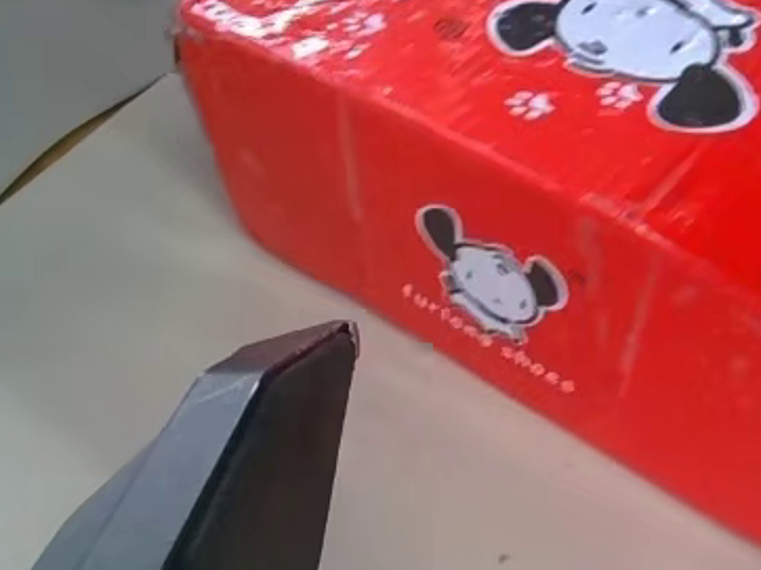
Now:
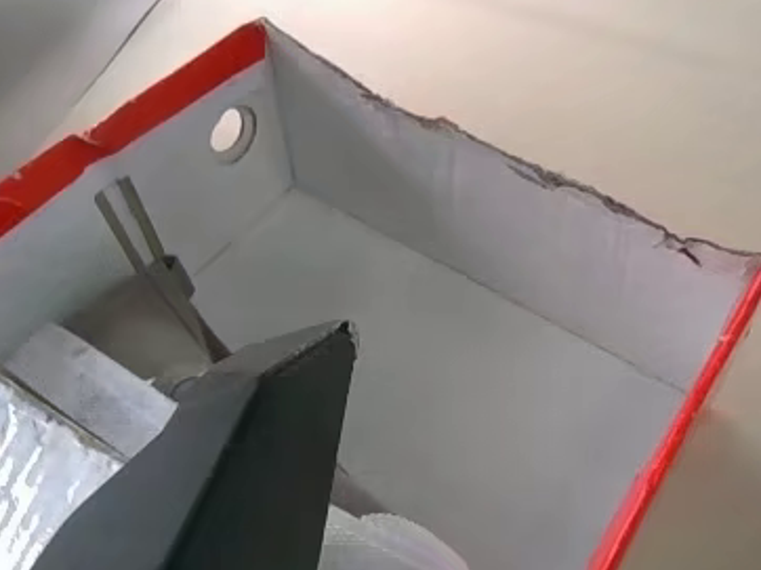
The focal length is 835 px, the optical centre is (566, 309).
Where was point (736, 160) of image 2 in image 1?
out of view
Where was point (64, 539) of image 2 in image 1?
on the gripper
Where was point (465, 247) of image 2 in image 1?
hidden
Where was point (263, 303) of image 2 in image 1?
hidden
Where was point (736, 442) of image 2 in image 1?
out of view
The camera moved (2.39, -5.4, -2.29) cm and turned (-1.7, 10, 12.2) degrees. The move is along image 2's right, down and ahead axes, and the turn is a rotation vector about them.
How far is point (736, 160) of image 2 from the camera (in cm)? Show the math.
Match in image 1: out of view, so can't triangulate
Estimated depth: about 36.8 cm
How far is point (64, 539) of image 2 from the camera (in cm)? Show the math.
Match in image 1: it moves with the camera, so can't triangulate
Estimated depth: about 6.3 cm
